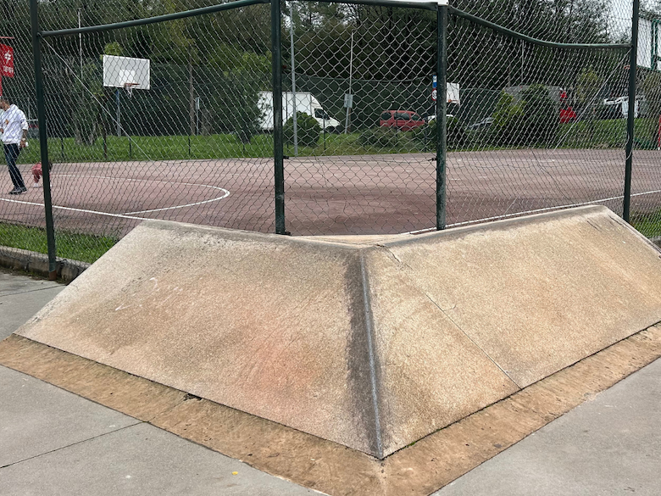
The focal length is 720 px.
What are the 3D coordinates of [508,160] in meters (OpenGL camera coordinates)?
(1.81, 0.89, -7.23)

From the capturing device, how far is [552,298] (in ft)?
14.6

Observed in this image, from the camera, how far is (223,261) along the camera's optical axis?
4.52 meters

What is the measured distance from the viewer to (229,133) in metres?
6.86

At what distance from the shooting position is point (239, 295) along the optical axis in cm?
417

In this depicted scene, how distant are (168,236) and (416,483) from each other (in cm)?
283

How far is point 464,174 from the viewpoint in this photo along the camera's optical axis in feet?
27.5

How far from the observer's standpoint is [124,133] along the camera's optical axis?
27.8 feet

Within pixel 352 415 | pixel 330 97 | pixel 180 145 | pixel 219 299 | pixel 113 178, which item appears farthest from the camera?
pixel 113 178

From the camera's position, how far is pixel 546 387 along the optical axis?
148 inches

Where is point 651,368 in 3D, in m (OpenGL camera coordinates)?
(1.90, -0.71, -4.18)

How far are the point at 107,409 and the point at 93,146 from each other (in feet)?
19.2

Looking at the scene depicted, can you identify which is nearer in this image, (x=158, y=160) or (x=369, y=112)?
(x=369, y=112)

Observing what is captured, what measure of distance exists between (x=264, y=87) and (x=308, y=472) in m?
3.29

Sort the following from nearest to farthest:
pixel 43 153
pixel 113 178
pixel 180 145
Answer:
pixel 43 153 < pixel 180 145 < pixel 113 178

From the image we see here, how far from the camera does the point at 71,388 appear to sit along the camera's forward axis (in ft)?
13.6

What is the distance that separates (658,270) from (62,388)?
441 cm

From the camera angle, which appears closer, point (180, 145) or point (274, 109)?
point (274, 109)

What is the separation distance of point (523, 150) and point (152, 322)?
158 inches

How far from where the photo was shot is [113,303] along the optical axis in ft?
15.6

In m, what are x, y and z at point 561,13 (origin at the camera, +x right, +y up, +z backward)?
(2.05, 2.08, -6.26)

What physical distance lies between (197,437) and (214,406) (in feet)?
0.77

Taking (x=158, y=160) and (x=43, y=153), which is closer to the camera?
(x=43, y=153)
